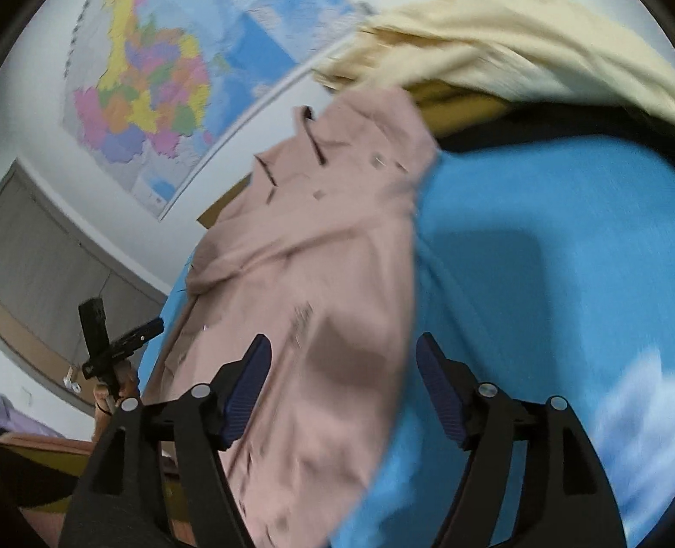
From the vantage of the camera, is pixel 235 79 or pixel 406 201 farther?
pixel 235 79

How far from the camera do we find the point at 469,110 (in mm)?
165

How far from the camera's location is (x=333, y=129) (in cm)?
29.4

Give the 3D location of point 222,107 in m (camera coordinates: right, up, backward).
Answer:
(-0.217, 0.312, -0.390)

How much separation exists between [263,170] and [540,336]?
0.435 meters

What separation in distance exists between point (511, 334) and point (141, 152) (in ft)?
2.666

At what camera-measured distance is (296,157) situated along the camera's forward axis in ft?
1.268

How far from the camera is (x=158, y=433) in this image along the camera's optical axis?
5.5 cm

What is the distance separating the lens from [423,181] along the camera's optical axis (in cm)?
20.2

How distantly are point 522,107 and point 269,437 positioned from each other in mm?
289

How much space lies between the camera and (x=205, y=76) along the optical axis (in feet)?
1.094

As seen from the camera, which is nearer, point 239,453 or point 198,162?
point 239,453

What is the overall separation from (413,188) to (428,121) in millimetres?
71

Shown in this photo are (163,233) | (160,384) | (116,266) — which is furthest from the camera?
(116,266)

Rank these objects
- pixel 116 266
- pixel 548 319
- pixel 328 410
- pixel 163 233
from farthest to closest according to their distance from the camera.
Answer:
pixel 116 266 → pixel 163 233 → pixel 328 410 → pixel 548 319

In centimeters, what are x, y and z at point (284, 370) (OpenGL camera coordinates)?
(-3.6, -6.4, -16.6)

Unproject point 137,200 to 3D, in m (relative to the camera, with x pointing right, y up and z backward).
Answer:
(-0.682, 0.251, -0.687)

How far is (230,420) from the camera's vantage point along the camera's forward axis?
68 millimetres

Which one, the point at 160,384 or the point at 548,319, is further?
the point at 160,384

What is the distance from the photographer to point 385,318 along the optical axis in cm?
14.5

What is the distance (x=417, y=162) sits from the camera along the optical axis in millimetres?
196

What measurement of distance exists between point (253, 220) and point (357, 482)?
1.025 feet

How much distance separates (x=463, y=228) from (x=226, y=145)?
0.504m
